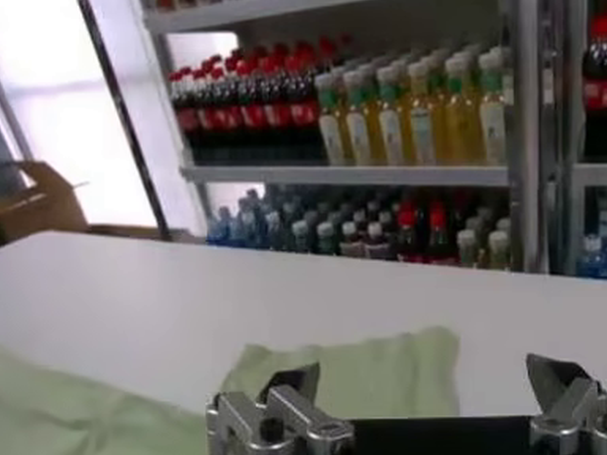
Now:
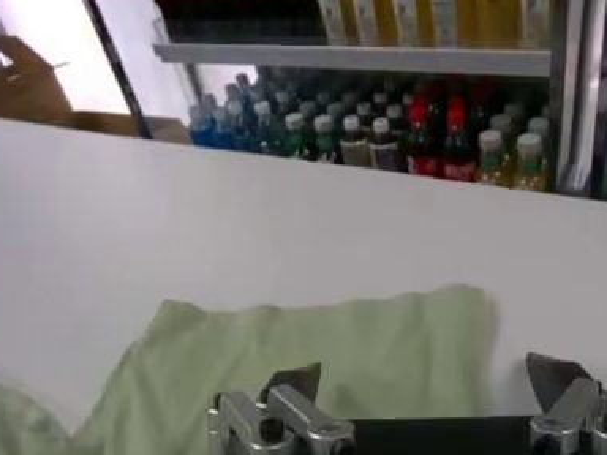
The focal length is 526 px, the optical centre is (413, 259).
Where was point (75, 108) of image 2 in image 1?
[91, 221]
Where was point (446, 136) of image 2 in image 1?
[430, 236]
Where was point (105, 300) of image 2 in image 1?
[196, 350]
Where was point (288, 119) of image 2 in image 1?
[294, 226]
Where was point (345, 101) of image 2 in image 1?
[343, 210]
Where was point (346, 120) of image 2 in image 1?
[345, 226]
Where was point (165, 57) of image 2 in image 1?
[189, 178]
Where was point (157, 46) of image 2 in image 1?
[183, 169]
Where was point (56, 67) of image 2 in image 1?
[76, 186]
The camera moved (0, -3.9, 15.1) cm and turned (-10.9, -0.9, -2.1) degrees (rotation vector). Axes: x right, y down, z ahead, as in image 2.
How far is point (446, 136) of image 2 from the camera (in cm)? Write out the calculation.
Match in image 1: (430, 236)
Lens distortion: small
With the camera's turn undone = (430, 236) rotated by (10.9, 0.9, 2.1) degrees = (442, 134)
Disparity in x = 442 - 446 = -4 px, too small to triangulate
Depth ≈ 96.2 cm
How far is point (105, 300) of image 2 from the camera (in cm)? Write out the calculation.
Match in image 1: (196, 350)
Lens distortion: small
With the camera's turn undone = (196, 350) rotated by (10.9, 0.9, 2.1) degrees = (207, 241)
Disparity in x = 207 - 105 = 102 px
Pixels from centre = 207 - 413 = -206 px
Depth = (focal length × move right - pixels from centre × move ahead) / disparity = (526 × 0 - (-206) × 15.1) / 102 = (0 - (-3110.6)) / 102 = 3110.6 / 102 = 30.5 cm
